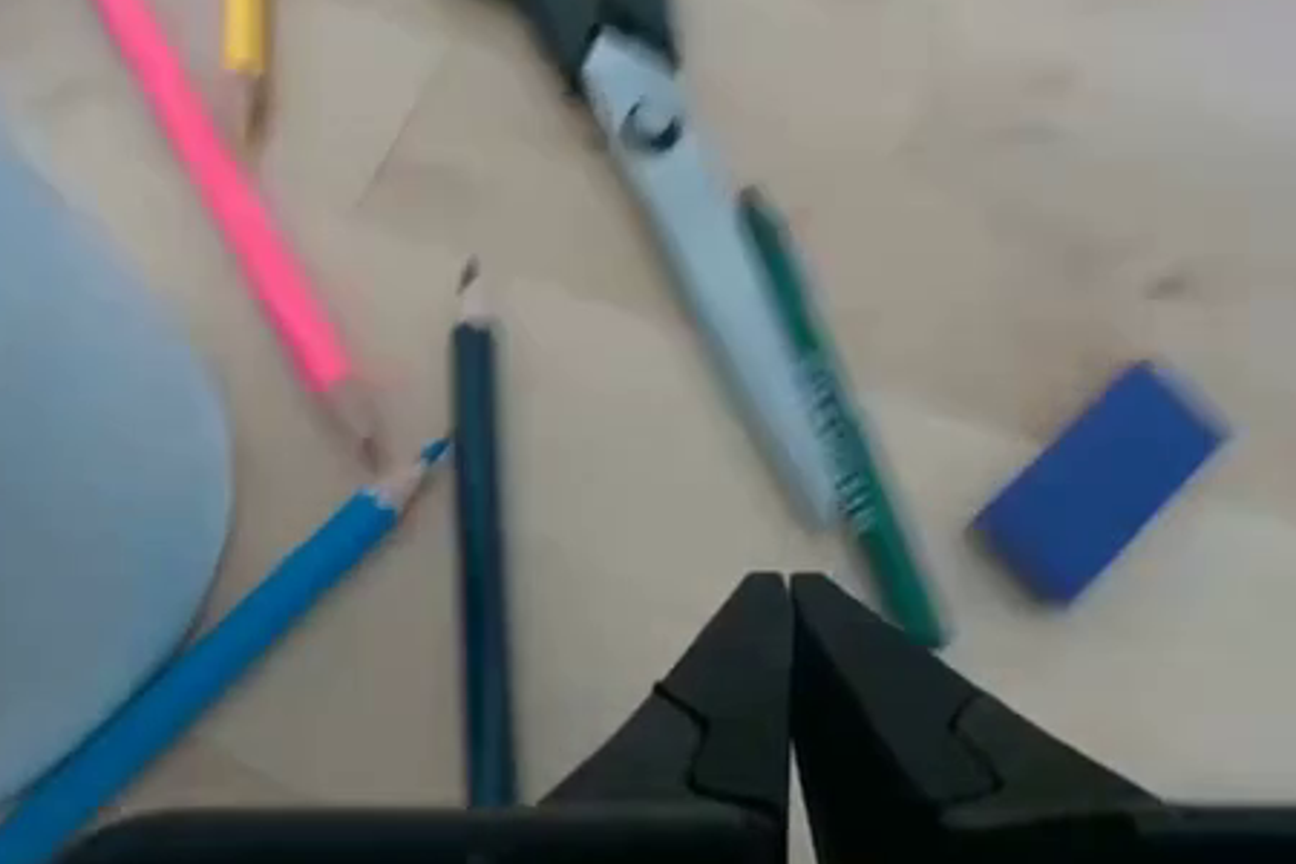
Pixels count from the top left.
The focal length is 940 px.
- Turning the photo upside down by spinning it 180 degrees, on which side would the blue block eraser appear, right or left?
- Left.
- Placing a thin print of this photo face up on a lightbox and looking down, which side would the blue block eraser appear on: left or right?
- Right.
